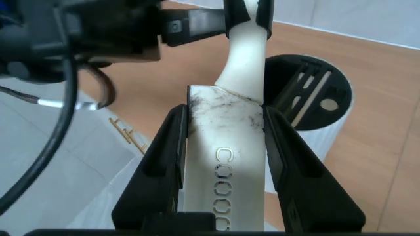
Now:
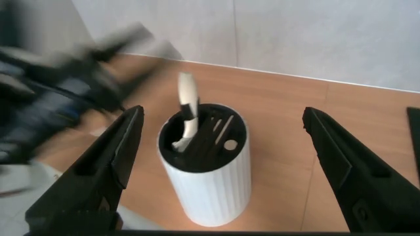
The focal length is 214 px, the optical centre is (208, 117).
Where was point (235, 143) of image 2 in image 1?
[335, 103]
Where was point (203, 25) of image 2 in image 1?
out of view
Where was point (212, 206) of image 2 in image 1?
hidden
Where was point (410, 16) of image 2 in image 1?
out of view
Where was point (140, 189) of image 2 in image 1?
hidden
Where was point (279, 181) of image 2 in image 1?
[356, 160]
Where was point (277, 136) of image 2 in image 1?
[357, 110]
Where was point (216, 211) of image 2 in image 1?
hidden
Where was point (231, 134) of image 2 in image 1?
[329, 92]
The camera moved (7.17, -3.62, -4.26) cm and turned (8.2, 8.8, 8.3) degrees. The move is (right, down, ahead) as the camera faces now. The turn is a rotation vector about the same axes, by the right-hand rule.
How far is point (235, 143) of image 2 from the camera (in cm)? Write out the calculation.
Same point in image 1: (335, 103)
Lens distortion: small
Without the rotation = (335, 103) rotated by (-8.2, -8.8, -8.3) degrees = (293, 119)
Shift in x = 293 - 235 = 58 px
Pixels from centre = 293 - 208 = 85 px
Depth = (focal length × move right - pixels from centre × move ahead) / shift = (214 × 7.17 - 85 × (-4.26)) / 58 = (1534.38 - (-362.1)) / 58 = 1896.48 / 58 = 32.7 cm
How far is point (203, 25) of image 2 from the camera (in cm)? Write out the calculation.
Same point in image 1: out of view, so can't triangulate
Depth ≈ 73.5 cm
